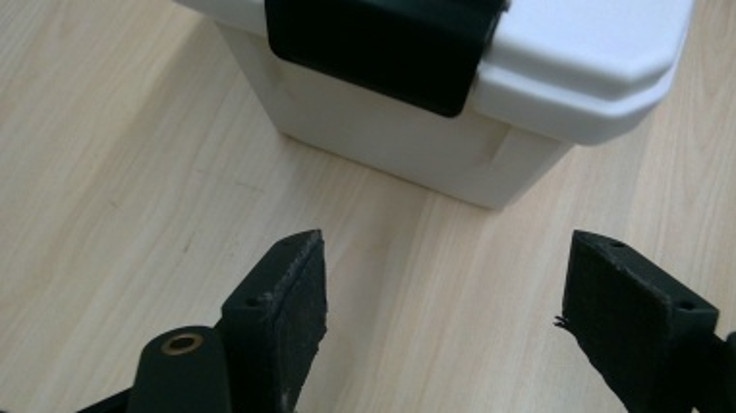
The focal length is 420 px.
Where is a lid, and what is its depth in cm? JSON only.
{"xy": [578, 62], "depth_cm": 11.5}
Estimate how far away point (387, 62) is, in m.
0.13
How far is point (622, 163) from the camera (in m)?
0.27
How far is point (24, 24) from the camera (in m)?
0.28
